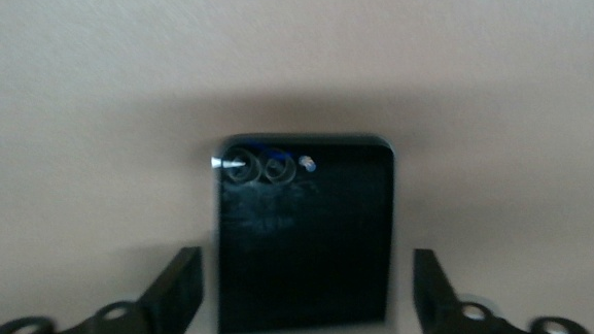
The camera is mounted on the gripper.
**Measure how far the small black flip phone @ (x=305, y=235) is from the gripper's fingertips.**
My estimate: 1.8 centimeters.

